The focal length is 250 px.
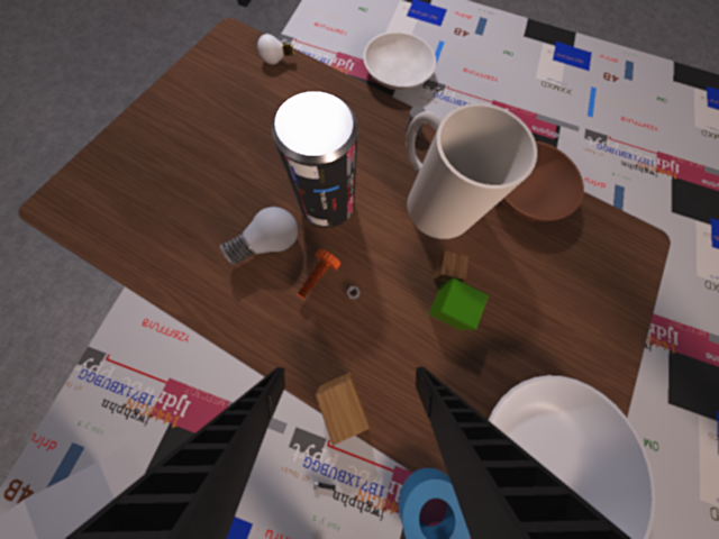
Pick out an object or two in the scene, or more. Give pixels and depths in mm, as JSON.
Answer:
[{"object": "block", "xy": [342, 409], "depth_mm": 211}, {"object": "bolt", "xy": [318, 272], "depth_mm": 263}, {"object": "nut", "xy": [353, 288], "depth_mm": 272}, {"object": "bulb", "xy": [263, 235], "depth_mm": 246}]

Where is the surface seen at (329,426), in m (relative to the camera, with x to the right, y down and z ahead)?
(-0.025, 0.132, 0.207)

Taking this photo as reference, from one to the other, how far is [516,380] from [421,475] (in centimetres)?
13.5

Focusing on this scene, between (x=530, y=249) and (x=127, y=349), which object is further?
(x=530, y=249)

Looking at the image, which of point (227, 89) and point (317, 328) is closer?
point (317, 328)

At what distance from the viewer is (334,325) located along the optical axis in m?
0.267

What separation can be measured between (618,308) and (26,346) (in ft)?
6.386

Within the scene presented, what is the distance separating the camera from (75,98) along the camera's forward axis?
4.628 feet

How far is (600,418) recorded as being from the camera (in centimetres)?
23.8

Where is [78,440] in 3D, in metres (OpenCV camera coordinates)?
(-0.264, 0.161, 0.231)

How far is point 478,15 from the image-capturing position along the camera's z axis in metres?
0.402

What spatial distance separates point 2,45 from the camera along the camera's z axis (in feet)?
4.867

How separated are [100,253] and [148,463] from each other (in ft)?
0.739

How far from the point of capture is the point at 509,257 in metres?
0.296

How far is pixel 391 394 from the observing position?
0.828ft

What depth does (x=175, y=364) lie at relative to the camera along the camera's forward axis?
9.88 inches

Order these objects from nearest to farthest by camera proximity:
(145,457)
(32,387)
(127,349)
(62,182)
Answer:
(145,457), (127,349), (62,182), (32,387)

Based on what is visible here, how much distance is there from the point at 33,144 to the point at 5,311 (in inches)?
35.66
